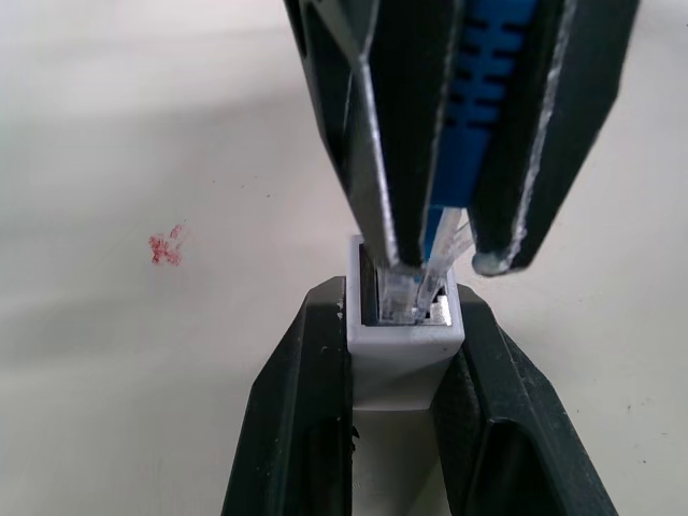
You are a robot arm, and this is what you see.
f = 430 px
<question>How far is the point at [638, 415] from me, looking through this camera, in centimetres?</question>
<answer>9.4 centimetres</answer>
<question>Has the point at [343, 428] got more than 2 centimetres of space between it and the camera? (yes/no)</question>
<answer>yes</answer>
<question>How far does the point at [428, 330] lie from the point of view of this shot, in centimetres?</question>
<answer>6.8 centimetres</answer>
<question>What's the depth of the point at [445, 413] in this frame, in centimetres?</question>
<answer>7.4 centimetres</answer>
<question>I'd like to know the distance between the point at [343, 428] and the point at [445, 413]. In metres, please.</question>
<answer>0.023 metres</answer>
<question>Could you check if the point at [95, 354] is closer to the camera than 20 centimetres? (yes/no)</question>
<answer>yes</answer>
